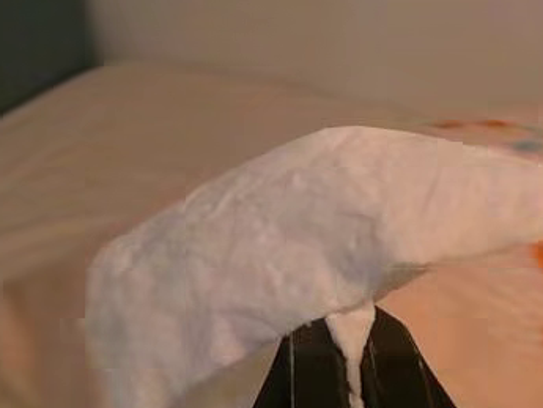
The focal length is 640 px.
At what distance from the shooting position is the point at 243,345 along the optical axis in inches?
4.02

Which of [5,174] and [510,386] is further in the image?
[5,174]

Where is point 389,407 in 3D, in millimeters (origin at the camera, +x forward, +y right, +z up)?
(77, 15, -25)

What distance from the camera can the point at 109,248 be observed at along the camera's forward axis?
13.6cm

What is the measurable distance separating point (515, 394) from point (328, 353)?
0.239 metres

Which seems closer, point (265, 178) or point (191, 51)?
point (265, 178)

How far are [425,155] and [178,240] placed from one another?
4.9 centimetres

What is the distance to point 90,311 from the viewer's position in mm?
130

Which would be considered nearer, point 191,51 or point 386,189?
point 386,189

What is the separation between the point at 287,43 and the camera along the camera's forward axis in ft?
2.885

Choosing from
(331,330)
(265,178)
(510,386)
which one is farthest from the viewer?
(510,386)

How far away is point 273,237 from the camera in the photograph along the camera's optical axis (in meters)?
0.106

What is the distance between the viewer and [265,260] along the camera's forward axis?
0.104 metres

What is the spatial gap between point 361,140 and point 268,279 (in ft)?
0.095

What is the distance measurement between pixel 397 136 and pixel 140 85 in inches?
33.64

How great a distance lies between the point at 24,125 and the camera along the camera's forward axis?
2.817ft

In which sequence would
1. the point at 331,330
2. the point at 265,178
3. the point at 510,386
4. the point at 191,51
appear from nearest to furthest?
the point at 331,330 < the point at 265,178 < the point at 510,386 < the point at 191,51

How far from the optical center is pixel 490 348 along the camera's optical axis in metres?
0.303

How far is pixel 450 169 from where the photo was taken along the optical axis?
10.1 centimetres

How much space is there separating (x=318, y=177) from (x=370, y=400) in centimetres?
4.0

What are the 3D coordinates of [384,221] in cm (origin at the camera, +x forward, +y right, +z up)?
(9.4, 1.7, -0.3)

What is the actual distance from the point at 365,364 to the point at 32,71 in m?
0.894

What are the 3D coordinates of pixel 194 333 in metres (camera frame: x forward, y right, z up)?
(0.110, -0.013, -0.022)
